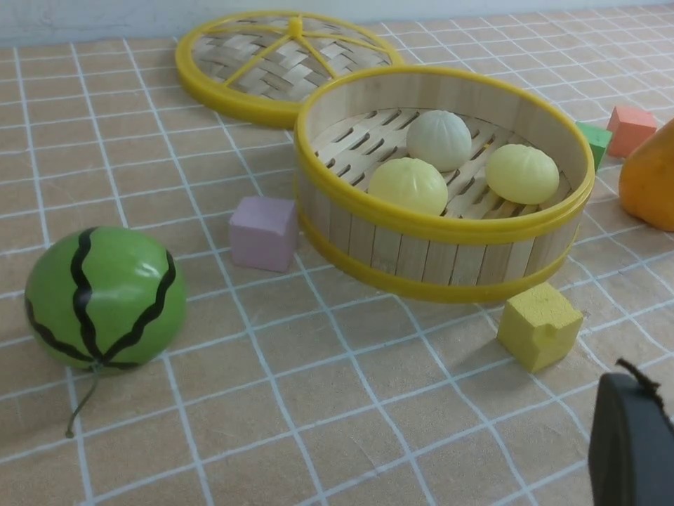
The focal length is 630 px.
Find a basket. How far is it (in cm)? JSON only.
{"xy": [469, 255], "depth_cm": 40.7}
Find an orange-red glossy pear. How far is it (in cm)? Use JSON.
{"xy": [672, 183], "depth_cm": 48.4}
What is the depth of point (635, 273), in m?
0.486
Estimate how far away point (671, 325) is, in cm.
45.5
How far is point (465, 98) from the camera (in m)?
0.570
